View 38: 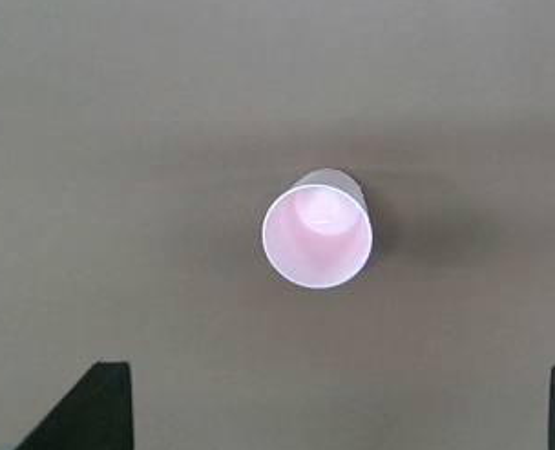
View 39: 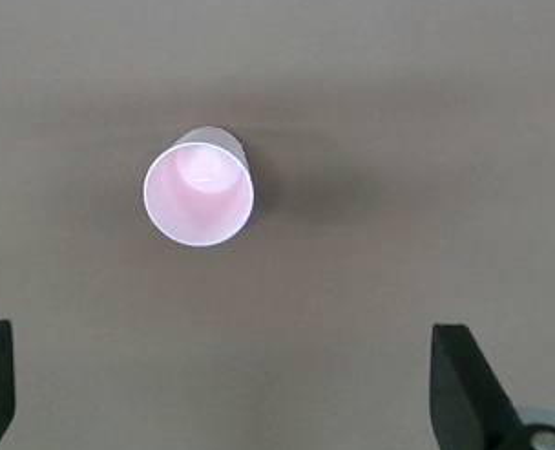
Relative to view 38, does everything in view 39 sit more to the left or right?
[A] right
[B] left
[B]
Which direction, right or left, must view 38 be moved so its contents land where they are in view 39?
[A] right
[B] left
[B]
